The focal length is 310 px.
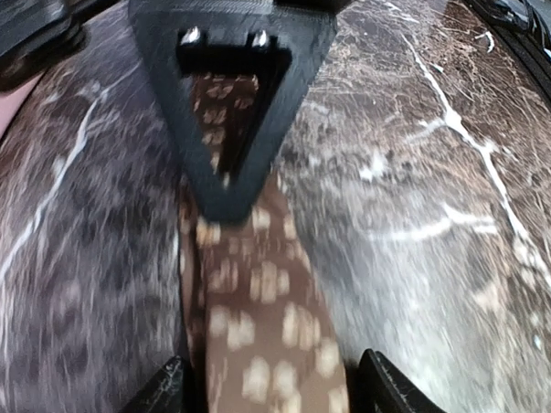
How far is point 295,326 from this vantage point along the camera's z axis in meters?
0.079

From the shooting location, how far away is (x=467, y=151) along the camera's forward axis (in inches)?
5.86

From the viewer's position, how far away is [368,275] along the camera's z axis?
115mm

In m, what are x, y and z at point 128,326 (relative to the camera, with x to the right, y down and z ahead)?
(-0.055, 0.046, 0.104)

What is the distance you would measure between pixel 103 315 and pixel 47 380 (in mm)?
40

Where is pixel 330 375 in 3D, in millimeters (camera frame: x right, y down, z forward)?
(14, 43, 71)

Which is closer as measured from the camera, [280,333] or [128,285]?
[280,333]

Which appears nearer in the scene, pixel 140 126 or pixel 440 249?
pixel 440 249

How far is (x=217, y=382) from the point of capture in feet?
0.216

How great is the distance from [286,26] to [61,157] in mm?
140

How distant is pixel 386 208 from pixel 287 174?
47 millimetres

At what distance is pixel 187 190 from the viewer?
0.442 feet

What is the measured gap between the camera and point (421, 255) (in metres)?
0.119

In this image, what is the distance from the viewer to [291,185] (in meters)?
0.136

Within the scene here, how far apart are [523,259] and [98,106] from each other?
0.250 metres

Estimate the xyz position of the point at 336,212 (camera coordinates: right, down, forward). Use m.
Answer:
(0.026, 0.002, 0.129)

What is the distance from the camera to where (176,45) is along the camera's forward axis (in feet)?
0.262

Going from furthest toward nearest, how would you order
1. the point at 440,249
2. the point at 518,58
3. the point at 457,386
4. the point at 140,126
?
the point at 518,58 → the point at 140,126 → the point at 440,249 → the point at 457,386

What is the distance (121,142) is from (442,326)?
0.173 m

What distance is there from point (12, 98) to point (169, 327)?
0.194 metres

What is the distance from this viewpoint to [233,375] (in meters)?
0.067

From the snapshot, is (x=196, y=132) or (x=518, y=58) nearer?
(x=196, y=132)

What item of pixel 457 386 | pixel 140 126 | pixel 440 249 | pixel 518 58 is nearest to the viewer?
pixel 457 386
